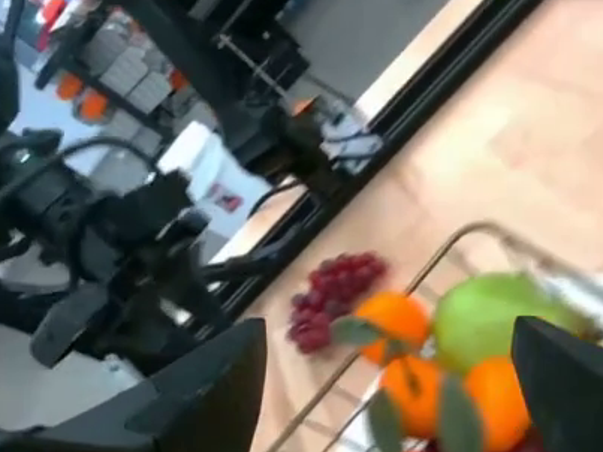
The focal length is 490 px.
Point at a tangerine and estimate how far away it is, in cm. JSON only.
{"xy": [494, 391], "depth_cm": 21.8}
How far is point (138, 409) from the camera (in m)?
0.064
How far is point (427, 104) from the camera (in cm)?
58.6
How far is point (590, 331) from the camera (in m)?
0.231
